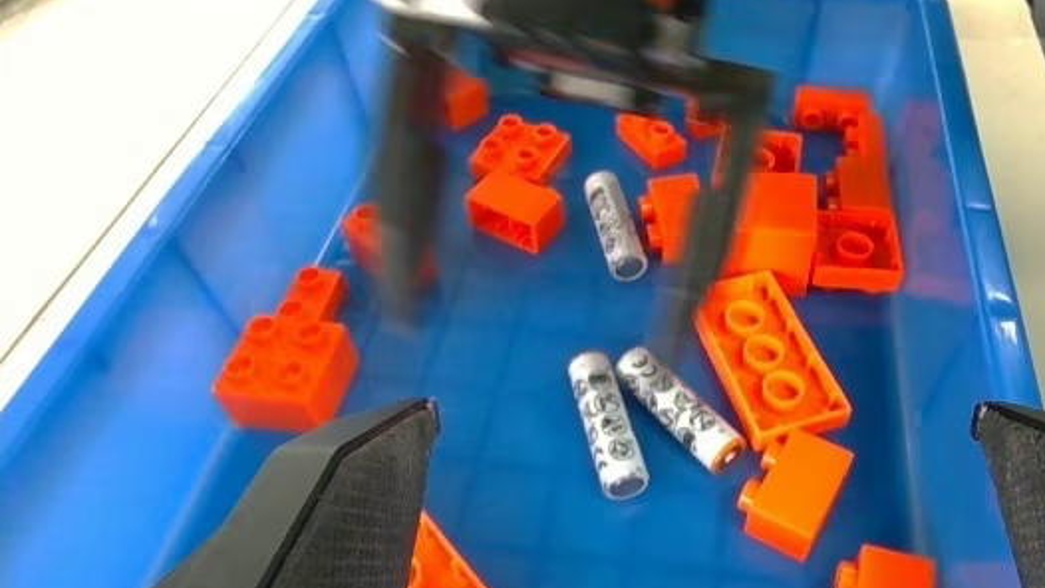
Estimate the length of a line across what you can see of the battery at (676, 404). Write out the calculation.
Real size ≈ 4.5 cm
Opposite edges: (625, 353), (732, 460)
Size in pixels = √((732 − 625)² + (460 − 353)²) = 151 px
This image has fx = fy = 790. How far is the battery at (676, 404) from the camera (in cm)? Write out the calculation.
Depth = focal length × real size ÷ size in pixels = 790 × 4.5 ÷ 151 = 23.5 cm
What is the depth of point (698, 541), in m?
0.207
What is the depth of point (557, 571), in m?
0.202
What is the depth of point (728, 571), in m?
0.201
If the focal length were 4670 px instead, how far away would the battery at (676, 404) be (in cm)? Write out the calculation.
Depth = focal length × real size ÷ size in pixels = 4670 × 4.5 ÷ 151 = 139.2 cm
